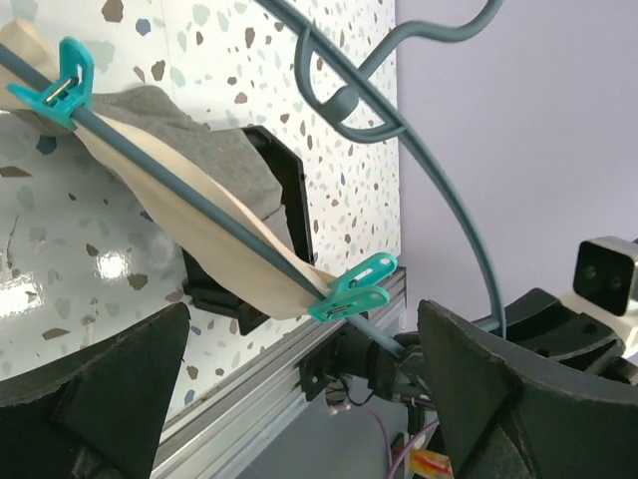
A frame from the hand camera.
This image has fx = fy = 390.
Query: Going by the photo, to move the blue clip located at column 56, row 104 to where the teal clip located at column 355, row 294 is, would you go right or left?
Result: right
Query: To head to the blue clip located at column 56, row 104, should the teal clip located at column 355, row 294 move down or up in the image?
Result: up
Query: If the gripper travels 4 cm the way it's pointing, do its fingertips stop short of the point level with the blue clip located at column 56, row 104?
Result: yep
